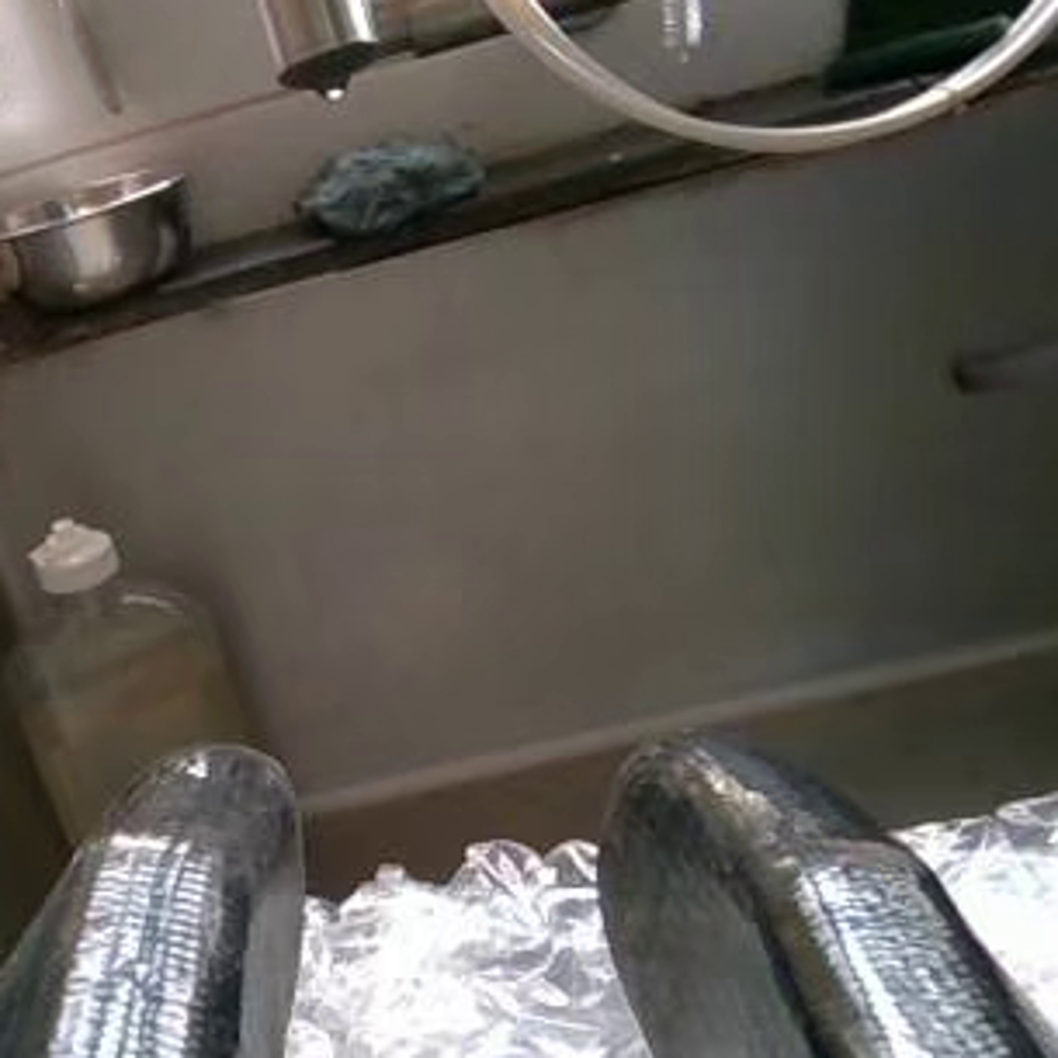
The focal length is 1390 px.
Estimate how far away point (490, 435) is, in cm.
52.7
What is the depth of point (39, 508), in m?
0.54
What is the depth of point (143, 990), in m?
0.07
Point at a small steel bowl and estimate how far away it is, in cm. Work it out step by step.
Position in the image: (84, 248)
Edge pixels: (14, 273), (184, 212)
Size in the image = √((184 - 14)² + (273 - 212)²) = 181 px
Physical size ≈ 6.6 cm
Distance = focal length × physical size / size in the image = 1390 × 6.6 / 181 = 50.7 cm
